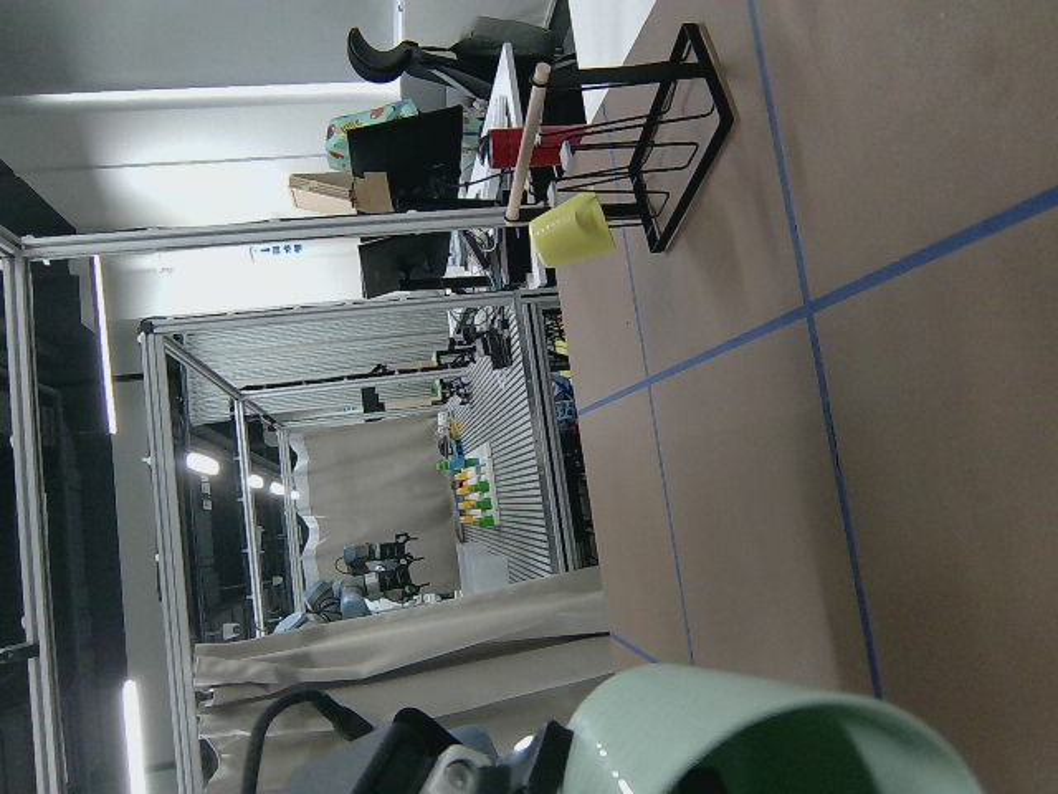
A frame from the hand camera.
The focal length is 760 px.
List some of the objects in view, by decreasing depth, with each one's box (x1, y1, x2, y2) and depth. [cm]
- black metal rack: [514, 23, 734, 253]; 87.8 cm
- yellow cup: [529, 192, 615, 268]; 83.3 cm

